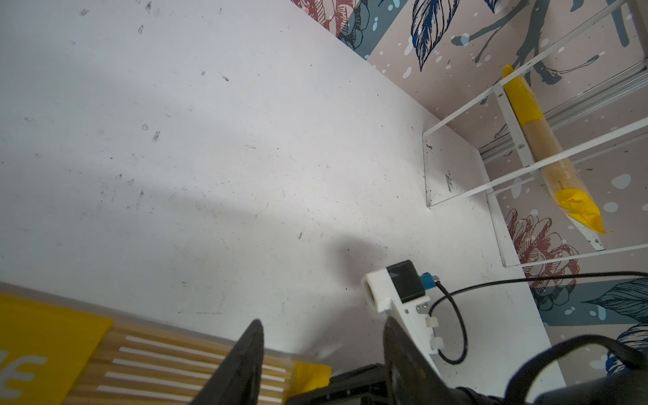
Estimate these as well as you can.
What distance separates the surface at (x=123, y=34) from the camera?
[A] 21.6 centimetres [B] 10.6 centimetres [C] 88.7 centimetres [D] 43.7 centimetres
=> A
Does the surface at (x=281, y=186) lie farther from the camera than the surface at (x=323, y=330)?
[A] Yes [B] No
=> A
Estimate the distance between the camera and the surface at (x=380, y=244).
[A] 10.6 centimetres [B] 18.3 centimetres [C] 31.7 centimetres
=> C
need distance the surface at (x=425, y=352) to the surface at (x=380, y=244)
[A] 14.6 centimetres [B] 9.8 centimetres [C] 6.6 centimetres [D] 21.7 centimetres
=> A
